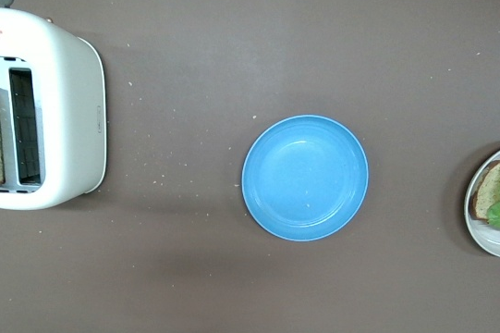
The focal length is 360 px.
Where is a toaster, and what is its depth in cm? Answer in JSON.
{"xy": [44, 70], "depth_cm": 38.9}
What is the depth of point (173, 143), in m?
0.567
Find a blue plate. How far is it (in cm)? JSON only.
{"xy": [305, 170], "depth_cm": 57.0}
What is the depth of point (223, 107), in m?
0.554
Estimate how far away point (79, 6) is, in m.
0.518
